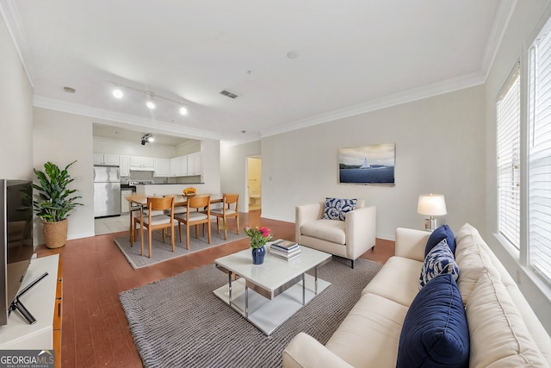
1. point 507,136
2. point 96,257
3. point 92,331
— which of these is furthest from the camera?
point 96,257

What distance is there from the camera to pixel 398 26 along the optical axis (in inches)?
78.5

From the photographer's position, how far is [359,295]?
6.65 feet

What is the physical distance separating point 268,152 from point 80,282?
14.7ft

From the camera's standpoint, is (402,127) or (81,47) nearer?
(81,47)

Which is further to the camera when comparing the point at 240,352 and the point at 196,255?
the point at 196,255

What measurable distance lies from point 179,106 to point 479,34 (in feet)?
14.1

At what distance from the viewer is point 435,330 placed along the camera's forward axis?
62cm

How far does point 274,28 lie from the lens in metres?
2.02

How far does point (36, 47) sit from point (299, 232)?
3.81 meters

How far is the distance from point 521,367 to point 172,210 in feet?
11.2

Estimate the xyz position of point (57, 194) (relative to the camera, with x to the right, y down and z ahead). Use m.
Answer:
(-3.65, 0.17, 3.47)

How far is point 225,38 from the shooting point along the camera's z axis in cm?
214

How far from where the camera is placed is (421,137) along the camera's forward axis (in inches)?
132

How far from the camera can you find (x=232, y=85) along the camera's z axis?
316 cm

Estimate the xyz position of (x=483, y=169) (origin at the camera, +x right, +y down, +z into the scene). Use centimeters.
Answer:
(288, -20, 287)

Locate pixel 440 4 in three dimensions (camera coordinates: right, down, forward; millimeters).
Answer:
(1403, -1524, 1767)

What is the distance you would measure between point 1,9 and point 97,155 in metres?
5.44

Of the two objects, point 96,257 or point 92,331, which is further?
point 96,257

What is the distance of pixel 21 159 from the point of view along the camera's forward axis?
253cm

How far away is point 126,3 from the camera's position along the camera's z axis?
1722 millimetres

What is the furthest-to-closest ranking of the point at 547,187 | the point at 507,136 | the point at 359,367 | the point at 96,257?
the point at 96,257 > the point at 507,136 > the point at 547,187 > the point at 359,367

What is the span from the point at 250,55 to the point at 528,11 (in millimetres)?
2286
